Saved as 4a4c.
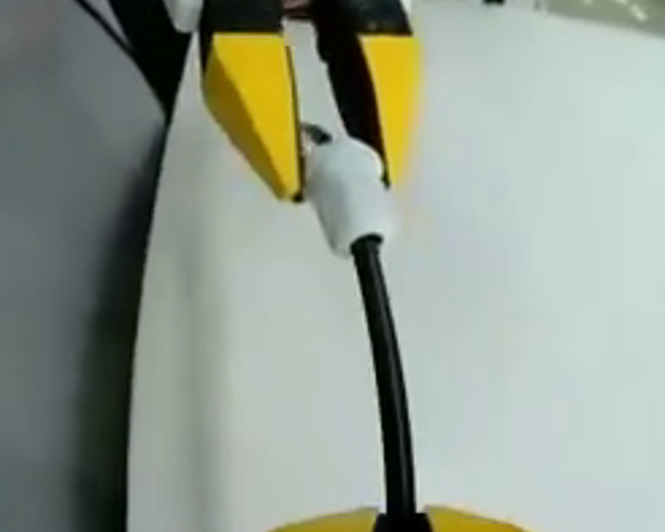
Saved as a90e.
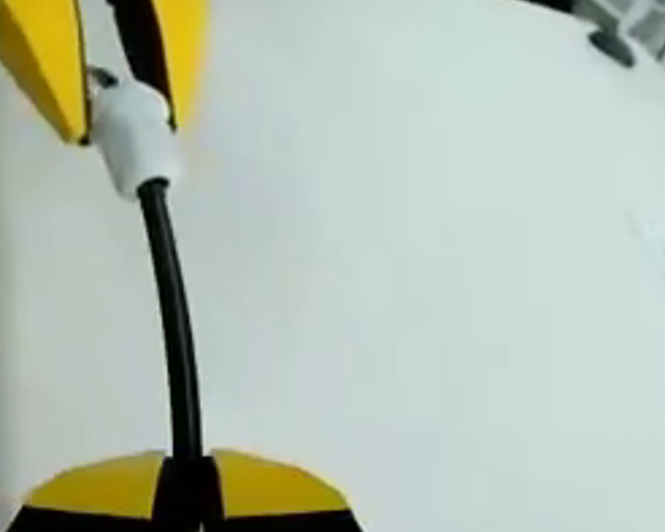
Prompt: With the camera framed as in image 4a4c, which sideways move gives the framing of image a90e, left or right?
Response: right

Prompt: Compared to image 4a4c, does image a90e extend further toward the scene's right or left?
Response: right

